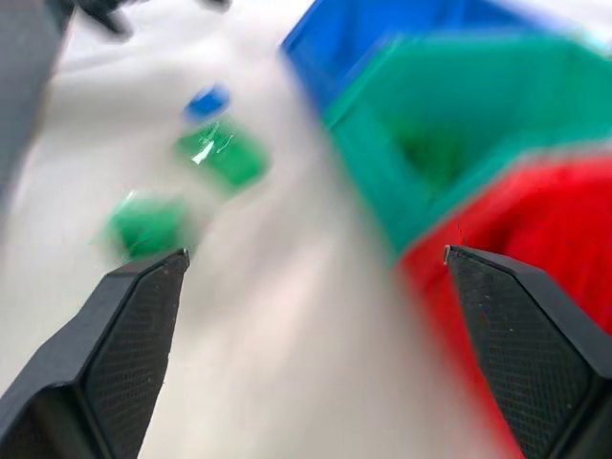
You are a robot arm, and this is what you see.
Say the depth of pixel (x=136, y=289). -> Roughly 7.1 cm.
How far does the camera sit from pixel (x=341, y=40)? -> Roughly 32.6 cm.
camera to pixel (x=309, y=229) distance pls -> Roughly 22.7 cm.
What is the depth value of pixel (x=265, y=157)? -> Roughly 27.4 cm.
Could you check if pixel (x=230, y=216) is closer to the camera than 54 cm? (Y/N) -> Y.
Camera-wise, pixel (x=147, y=344) or pixel (x=277, y=329), which is closer? -> Pixel (x=147, y=344).
How far off is pixel (x=230, y=216) from pixel (x=147, y=344)? -> Roughly 16.2 cm.
How far would I have to move to get from pixel (x=341, y=40) to pixel (x=136, y=289) in a straight line? -> Roughly 31.7 cm.
